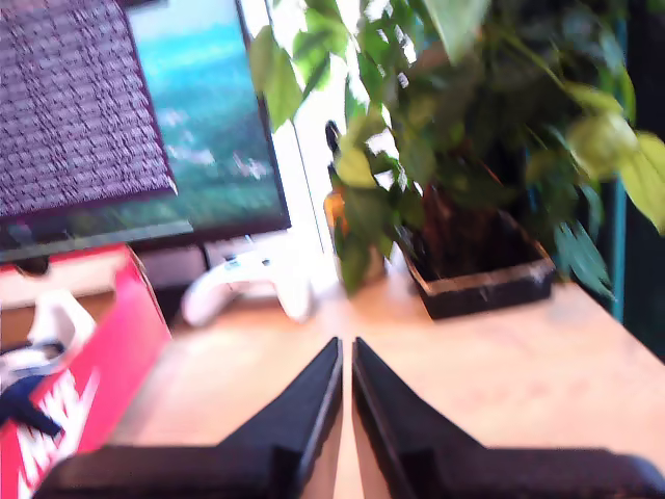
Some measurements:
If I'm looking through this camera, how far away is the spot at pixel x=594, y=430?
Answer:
approx. 309 mm
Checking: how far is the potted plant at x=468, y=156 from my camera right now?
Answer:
approx. 418 mm
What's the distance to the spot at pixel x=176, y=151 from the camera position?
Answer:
approx. 442 mm
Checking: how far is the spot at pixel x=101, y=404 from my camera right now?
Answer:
approx. 385 mm
